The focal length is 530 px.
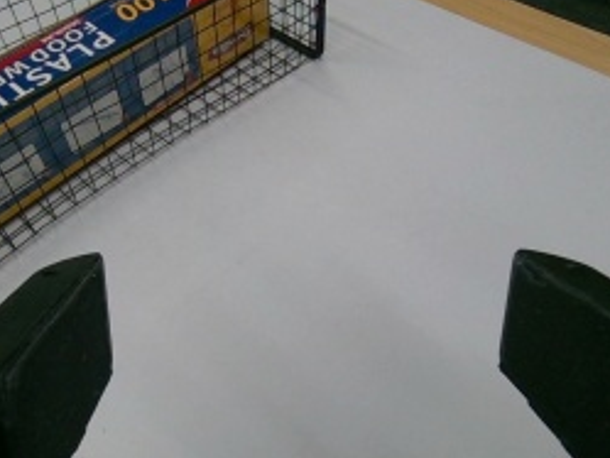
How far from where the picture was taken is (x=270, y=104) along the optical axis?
0.335 m

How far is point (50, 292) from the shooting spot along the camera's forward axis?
76 mm

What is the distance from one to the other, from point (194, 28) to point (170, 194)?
0.099 m

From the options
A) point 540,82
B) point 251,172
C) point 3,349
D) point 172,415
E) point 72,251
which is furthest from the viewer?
point 540,82

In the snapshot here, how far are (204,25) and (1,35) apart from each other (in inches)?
7.15

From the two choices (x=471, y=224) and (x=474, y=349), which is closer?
(x=474, y=349)

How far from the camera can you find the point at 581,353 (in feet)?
0.257

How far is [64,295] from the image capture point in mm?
75

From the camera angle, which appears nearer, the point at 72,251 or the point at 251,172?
the point at 72,251

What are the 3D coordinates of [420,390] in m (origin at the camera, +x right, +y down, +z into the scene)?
(0.048, 0.068, 0.225)

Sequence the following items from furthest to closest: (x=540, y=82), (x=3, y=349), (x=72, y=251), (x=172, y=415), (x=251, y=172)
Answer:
(x=540, y=82)
(x=251, y=172)
(x=72, y=251)
(x=172, y=415)
(x=3, y=349)

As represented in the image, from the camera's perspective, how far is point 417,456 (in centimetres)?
20.9

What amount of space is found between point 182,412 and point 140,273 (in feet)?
0.246

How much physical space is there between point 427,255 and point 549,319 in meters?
0.182

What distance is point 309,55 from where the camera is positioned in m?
0.362

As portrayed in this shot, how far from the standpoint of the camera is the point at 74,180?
0.963 feet

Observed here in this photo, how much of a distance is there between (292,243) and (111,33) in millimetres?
150

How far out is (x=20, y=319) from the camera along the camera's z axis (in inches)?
2.69

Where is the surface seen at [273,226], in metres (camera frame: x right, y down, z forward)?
(-0.017, -0.001, 0.277)

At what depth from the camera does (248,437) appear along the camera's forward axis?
0.212 metres

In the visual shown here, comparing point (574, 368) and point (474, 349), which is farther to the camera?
point (474, 349)

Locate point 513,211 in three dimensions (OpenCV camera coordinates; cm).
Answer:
(10.6, -0.9, 28.3)

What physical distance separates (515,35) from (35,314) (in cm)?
40.2
